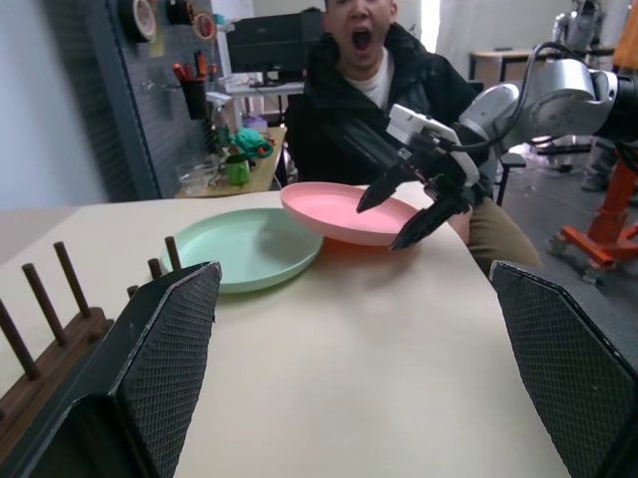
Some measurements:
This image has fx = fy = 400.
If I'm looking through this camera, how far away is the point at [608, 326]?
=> 6.5 centimetres
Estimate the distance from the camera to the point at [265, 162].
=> 127.8 centimetres
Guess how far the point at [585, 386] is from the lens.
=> 6.7 centimetres
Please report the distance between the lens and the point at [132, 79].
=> 90.7 centimetres
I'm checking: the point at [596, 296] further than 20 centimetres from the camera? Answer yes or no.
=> no
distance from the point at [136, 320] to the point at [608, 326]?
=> 8.1 centimetres
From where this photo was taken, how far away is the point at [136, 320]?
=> 6.8 centimetres
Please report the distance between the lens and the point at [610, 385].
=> 6.2 centimetres
